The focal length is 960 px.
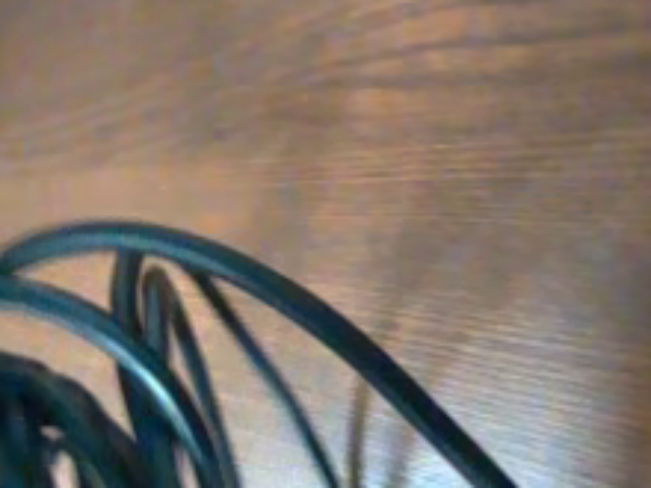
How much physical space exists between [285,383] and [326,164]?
0.077 meters

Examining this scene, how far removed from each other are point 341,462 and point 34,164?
1.175 feet

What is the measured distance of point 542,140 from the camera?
0.803 feet

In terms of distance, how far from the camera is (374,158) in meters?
0.304

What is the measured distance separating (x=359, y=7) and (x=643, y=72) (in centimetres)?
12.3

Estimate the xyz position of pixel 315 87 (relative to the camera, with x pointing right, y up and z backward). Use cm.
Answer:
(-0.3, 5.3, -33.9)

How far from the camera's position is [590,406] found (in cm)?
22.2

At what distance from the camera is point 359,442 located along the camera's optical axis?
11.67 inches

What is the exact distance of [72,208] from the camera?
52.7 cm

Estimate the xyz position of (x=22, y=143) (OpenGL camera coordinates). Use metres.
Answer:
(-0.184, 0.060, -0.612)

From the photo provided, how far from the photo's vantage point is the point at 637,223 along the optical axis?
8.55 inches

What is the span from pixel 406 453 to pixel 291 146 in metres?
0.123

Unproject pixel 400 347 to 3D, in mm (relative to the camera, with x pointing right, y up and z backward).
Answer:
(23, -31, -284)

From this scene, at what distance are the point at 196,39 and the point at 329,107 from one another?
0.373 feet

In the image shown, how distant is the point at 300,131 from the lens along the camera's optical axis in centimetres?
34.3

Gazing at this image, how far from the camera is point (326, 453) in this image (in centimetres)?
31.0

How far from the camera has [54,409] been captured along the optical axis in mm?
188
